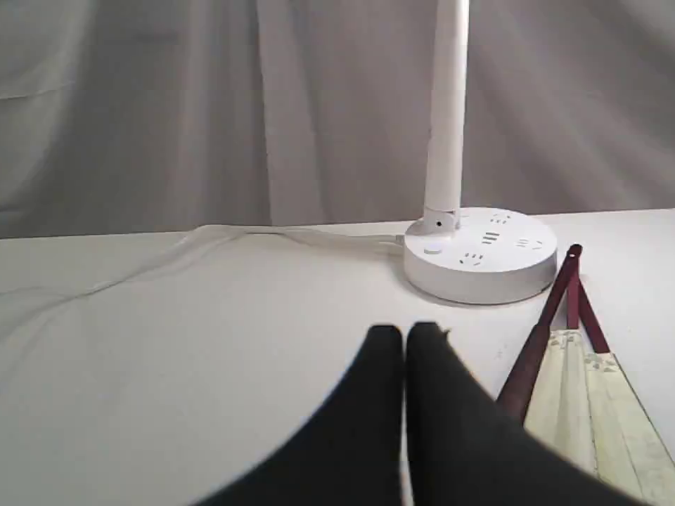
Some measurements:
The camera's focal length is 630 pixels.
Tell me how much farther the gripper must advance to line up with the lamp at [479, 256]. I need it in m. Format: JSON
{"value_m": 0.409}
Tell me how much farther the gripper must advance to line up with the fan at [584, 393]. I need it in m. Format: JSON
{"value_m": 0.264}
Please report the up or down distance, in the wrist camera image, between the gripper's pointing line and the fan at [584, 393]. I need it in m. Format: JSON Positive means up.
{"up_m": -0.194}
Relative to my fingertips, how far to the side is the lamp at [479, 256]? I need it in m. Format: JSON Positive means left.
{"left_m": -0.078}
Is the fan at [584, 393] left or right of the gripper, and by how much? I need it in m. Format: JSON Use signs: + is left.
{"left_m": -0.132}
